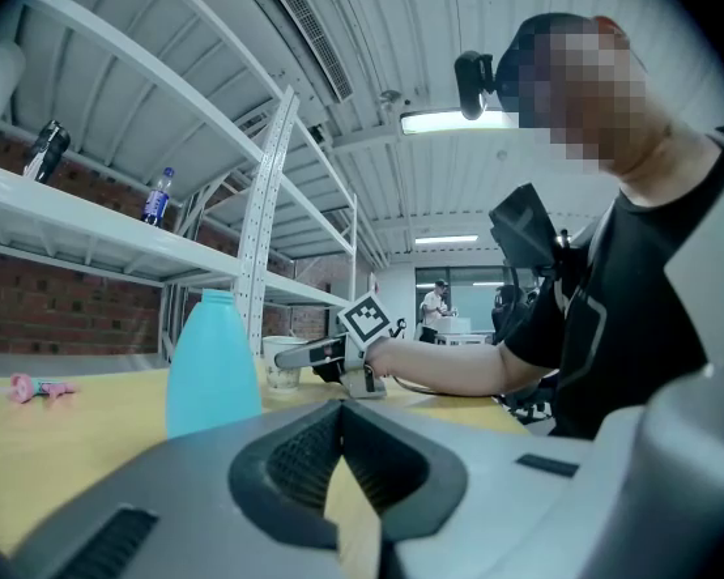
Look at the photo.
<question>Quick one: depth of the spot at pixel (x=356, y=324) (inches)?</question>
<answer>It's 10.8in away.</answer>
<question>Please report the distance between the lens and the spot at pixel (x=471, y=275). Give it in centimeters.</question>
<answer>It's about 486.0cm away.</answer>
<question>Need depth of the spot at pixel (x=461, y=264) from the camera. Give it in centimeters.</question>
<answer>It's roughly 479.7cm from the lens.</answer>
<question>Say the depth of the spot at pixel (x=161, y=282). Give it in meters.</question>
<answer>Roughly 0.627m from the viewpoint.</answer>
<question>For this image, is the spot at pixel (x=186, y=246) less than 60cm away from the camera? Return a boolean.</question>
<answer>true</answer>
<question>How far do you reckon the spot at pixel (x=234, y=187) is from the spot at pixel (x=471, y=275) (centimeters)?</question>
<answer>I get 526.3cm.</answer>
